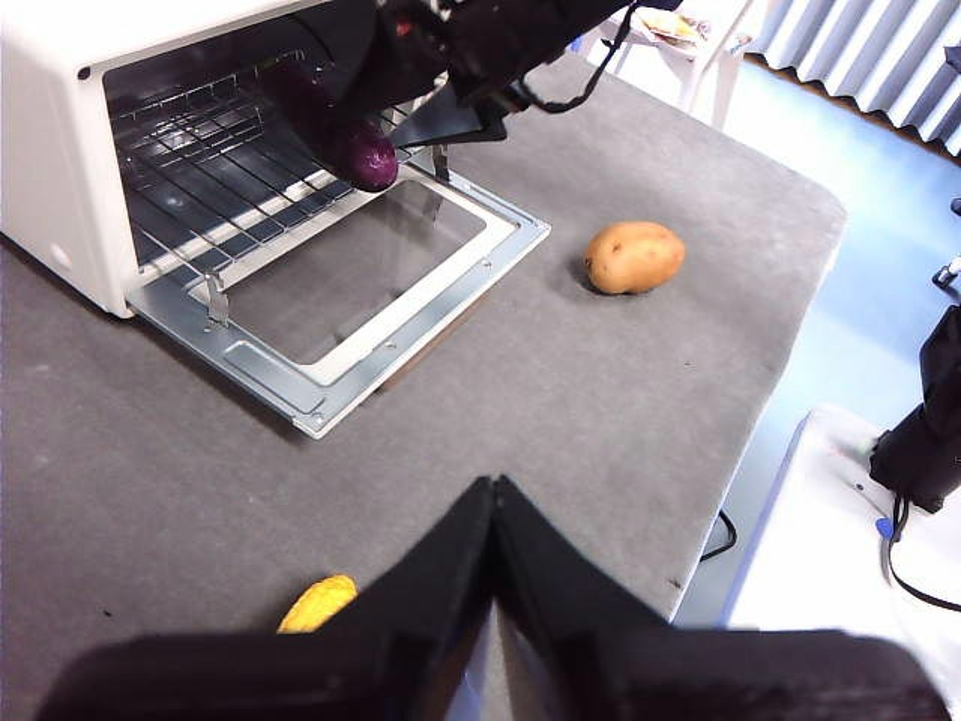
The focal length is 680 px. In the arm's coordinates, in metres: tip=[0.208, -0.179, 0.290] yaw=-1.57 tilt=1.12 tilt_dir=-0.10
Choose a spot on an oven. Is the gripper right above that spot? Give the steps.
Oven: at (62, 165)
Going straight down, the gripper lands: below the picture
Offset right in the picture ≈ -0.208 m
Offset up in the picture ≈ 0.264 m
Picture right, in the arm's axes = (cos(yaw), sin(yaw)) = (cos(-1.57), sin(-1.57)) = (0.001, -1.000)
Picture up, in the arm's axes = (-sin(yaw), cos(yaw)) = (1.000, 0.001)
Move = offset right × picture right + offset up × picture up = -0.208 × (0.001, -1.000) + 0.264 × (1.000, 0.001) = (0.264, 0.208) m
Goal = tip + move = (0.208, -0.179) + (0.264, 0.208) = (0.472, 0.029) m
Distance to move = √(0.264² + 0.208²) = 0.336 m
Lined up (within 0.02 m)? 0.336 ≥ 0.02, so no
